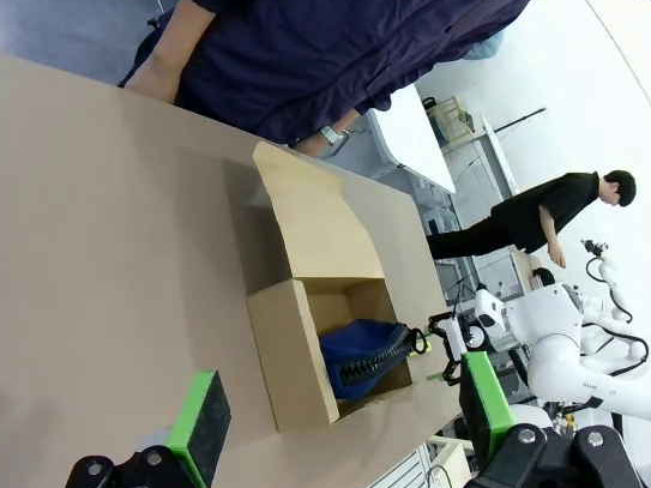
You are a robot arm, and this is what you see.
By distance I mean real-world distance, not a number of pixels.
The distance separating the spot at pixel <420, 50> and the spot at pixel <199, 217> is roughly 46.4 centimeters.
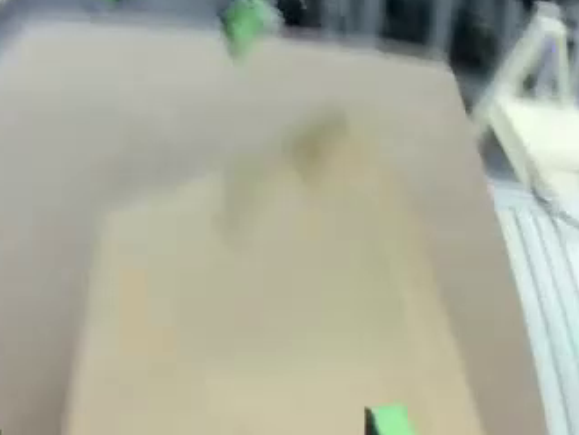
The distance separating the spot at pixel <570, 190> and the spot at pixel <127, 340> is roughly 77.4 centimeters.
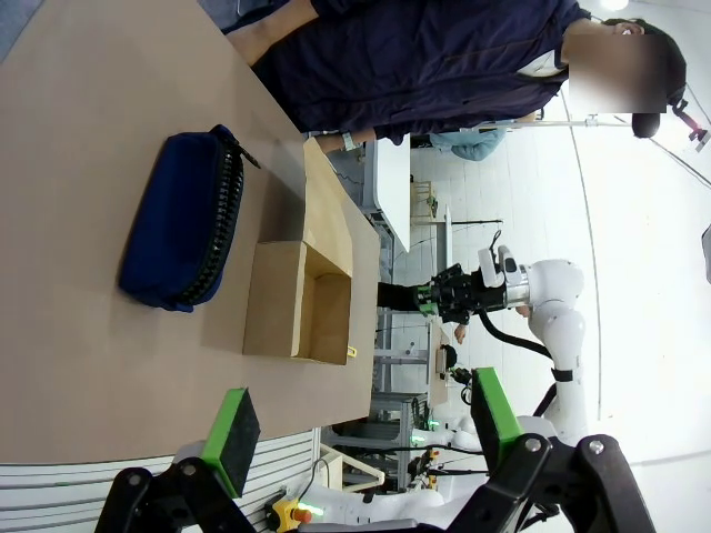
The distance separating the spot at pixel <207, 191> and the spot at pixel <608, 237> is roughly 449.4 centimeters.
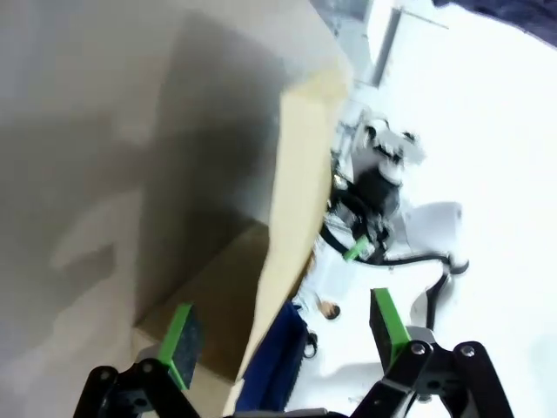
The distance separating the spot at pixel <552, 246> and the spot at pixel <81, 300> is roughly 308.4 centimeters.
